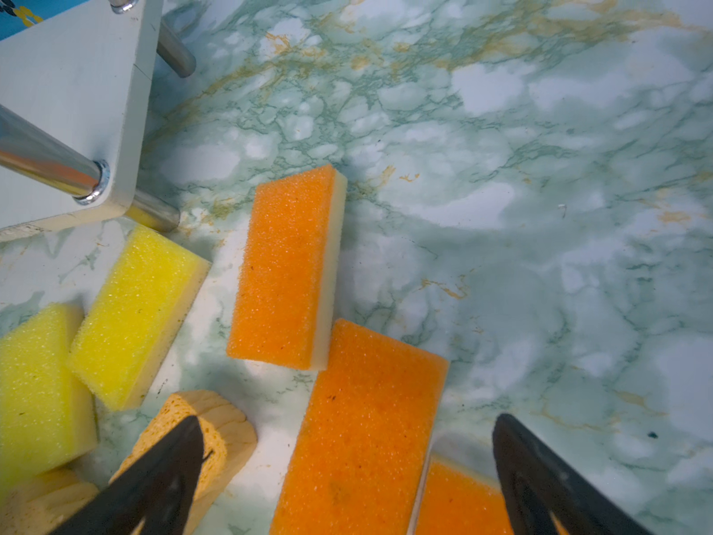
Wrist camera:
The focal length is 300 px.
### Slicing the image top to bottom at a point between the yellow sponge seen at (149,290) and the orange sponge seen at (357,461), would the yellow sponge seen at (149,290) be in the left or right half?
left

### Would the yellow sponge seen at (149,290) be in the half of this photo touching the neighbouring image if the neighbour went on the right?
no

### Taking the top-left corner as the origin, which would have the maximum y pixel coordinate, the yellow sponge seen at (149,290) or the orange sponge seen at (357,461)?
the orange sponge

